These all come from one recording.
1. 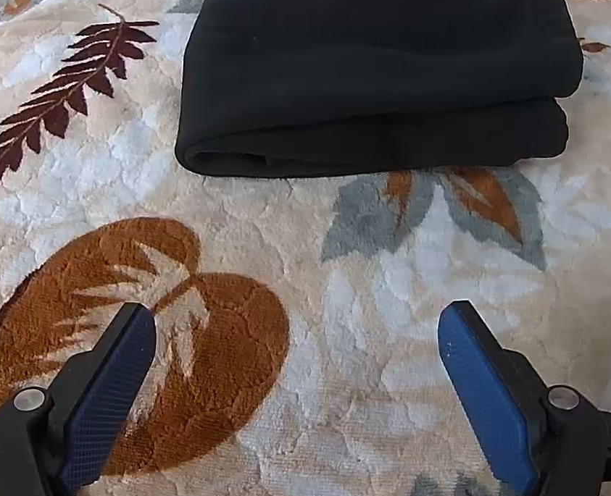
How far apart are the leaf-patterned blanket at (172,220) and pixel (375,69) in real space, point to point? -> My estimate is 11.7 cm.
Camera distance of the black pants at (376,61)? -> Looks like 19.1 cm.
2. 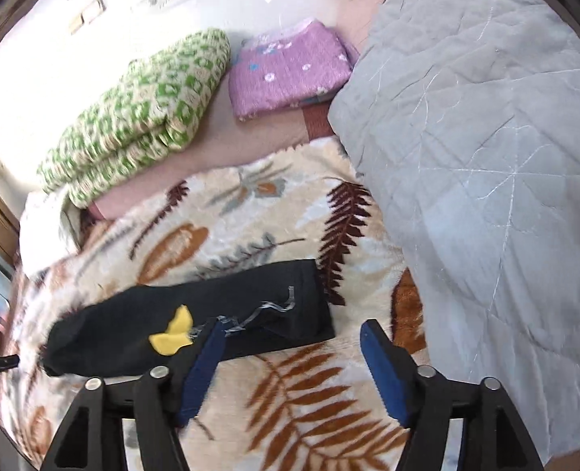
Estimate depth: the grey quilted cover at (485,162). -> Its depth is about 13.1 cm.
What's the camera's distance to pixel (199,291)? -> Somewhere near 28.8 cm.
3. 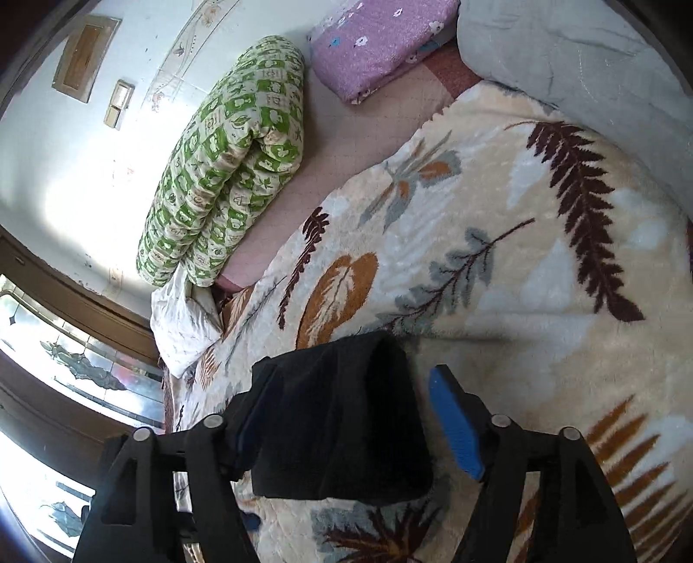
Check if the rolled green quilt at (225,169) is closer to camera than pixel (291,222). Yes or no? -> yes
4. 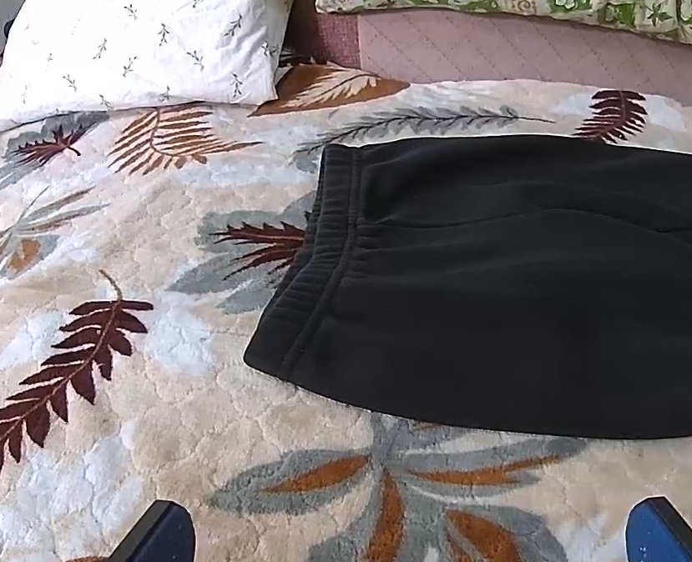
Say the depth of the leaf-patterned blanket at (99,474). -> The leaf-patterned blanket at (99,474) sits about 22.3 cm away.
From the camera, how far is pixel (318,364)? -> Depth: 25.2 cm.
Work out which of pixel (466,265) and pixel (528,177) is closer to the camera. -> Pixel (466,265), it seems.
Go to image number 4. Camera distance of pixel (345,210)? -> It's about 34.3 cm away.
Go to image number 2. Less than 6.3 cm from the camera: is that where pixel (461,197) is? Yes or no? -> no
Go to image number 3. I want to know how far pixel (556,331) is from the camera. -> Pixel (556,331) sits about 12.6 cm away.
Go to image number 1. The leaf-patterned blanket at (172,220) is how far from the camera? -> Looks like 20.2 cm.
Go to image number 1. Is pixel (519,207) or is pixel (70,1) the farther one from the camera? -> pixel (70,1)
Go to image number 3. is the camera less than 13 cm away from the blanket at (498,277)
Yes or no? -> no
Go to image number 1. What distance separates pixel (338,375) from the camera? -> Pixel (338,375) sits about 17.3 cm away.
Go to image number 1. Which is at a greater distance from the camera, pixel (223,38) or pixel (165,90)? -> Pixel (165,90) is deeper.
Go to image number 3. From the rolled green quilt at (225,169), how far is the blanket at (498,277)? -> 36.4 cm
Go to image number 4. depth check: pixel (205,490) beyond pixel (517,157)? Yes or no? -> no
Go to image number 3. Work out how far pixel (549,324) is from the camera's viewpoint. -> About 13.2 cm from the camera.
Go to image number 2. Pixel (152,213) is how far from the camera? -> Close to 52.4 cm.
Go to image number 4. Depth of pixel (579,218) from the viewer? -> Roughly 31.1 cm.
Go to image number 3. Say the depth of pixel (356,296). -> Somewhere near 29.4 cm.
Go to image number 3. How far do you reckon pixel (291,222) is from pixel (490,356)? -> Roughly 44.6 cm in a straight line.
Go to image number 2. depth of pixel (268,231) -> Estimated at 36.0 cm.
